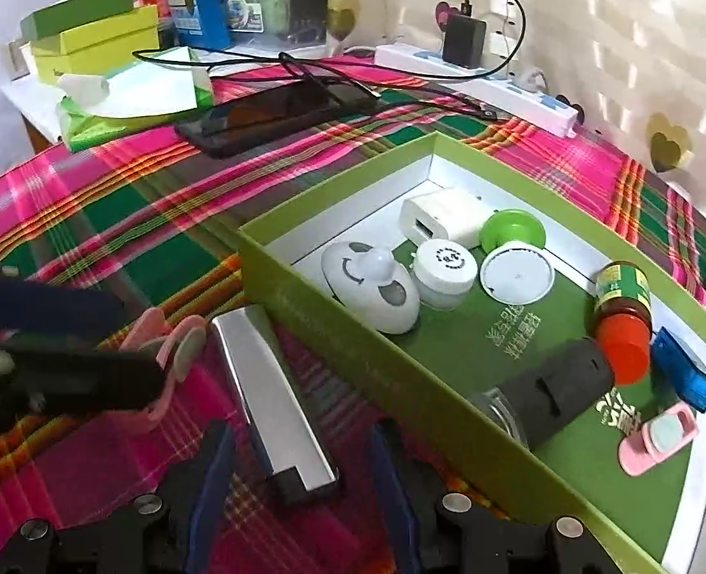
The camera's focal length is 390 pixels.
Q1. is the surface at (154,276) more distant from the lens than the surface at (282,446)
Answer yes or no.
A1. Yes

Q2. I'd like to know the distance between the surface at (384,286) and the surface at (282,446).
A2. It's about 2.6 inches.

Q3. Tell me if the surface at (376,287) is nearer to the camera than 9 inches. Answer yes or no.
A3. Yes

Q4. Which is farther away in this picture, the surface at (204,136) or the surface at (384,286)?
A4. The more distant is the surface at (204,136).

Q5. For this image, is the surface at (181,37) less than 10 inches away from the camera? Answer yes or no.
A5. No

